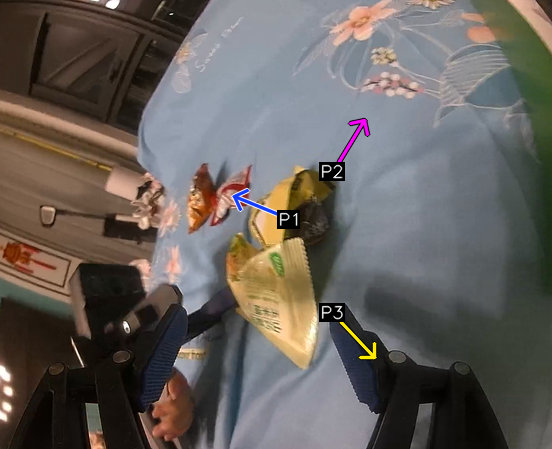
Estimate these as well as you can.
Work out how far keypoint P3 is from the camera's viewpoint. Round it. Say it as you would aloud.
seven centimetres
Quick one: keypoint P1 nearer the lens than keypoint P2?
no
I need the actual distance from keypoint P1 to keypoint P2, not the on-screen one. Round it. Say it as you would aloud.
eighteen centimetres
